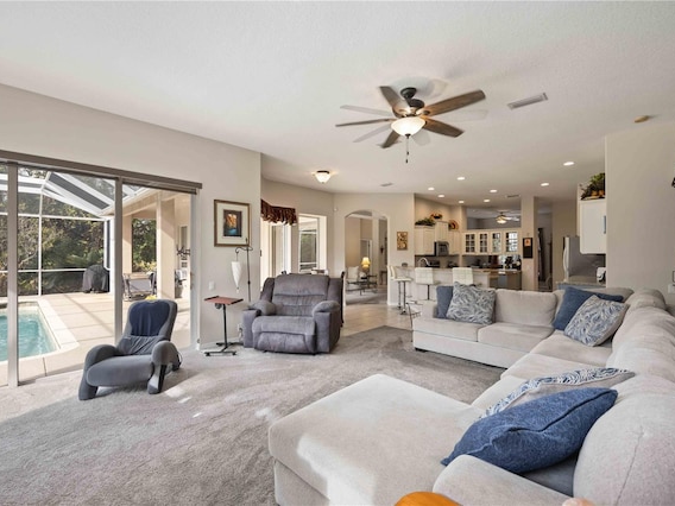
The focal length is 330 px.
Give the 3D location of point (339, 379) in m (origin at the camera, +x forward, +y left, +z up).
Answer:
(3.44, -0.02, -1.30)

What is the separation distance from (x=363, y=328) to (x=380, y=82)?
13.1 ft

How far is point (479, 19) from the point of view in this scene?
2.16 metres

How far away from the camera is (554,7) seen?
6.78 feet

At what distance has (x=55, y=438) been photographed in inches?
92.3

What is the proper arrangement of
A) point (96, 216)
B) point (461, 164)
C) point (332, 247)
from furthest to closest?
point (332, 247) > point (461, 164) > point (96, 216)

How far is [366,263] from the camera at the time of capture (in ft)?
39.7

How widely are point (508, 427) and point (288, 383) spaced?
2612mm

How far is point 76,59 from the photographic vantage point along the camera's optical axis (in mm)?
2695

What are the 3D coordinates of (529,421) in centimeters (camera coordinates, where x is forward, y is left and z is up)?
(106, -61, -54)

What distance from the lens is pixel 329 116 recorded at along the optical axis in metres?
3.76

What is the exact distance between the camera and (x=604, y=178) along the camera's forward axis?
14.9ft

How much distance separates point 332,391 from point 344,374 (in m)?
0.44

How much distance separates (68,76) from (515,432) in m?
4.07

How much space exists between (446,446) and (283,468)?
2.62ft

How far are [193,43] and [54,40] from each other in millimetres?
1013

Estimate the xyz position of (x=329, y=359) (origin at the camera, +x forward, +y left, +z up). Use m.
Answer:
(4.08, 0.09, -1.30)

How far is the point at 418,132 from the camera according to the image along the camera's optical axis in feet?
11.7

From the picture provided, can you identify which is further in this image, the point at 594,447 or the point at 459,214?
the point at 459,214

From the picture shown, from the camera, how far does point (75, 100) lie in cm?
344

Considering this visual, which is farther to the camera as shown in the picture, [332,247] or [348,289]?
[348,289]

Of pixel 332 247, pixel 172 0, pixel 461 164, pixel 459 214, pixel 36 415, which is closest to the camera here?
pixel 172 0

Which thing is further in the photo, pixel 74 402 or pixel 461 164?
pixel 461 164
